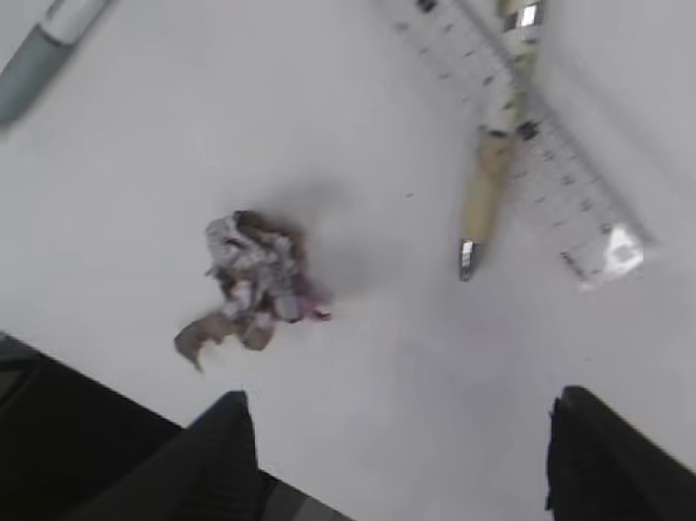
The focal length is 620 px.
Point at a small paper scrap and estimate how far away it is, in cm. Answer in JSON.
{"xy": [258, 254], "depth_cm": 21.4}
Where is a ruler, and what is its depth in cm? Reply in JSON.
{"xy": [559, 195], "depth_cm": 20.1}
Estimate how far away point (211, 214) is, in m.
0.23
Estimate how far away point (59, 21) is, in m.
0.20
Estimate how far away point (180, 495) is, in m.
0.08
